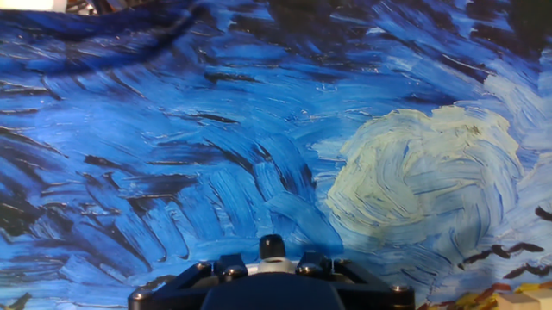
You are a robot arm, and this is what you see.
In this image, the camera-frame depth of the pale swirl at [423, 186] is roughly 43 centimetres.
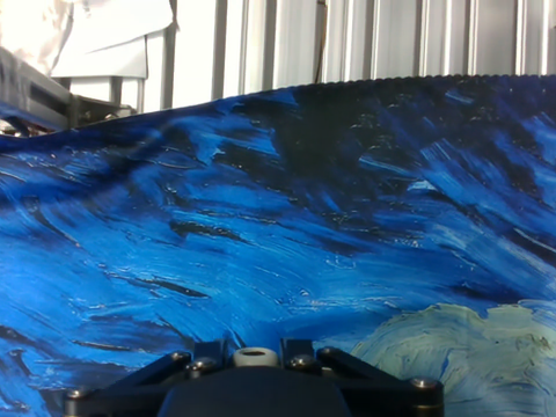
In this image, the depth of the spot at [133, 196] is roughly 40 centimetres.
